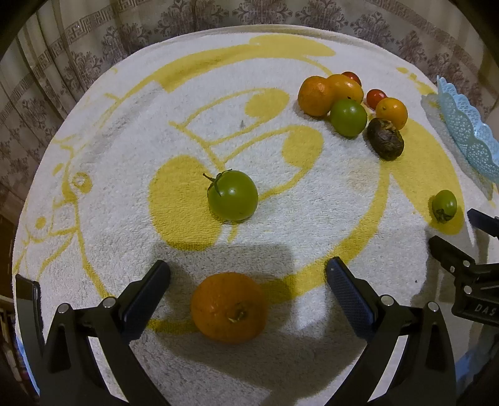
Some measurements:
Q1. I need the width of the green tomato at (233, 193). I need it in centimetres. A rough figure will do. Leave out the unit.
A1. 3

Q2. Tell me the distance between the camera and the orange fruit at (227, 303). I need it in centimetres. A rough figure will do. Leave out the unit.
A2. 8

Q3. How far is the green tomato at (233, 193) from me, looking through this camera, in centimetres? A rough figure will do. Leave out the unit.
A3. 10

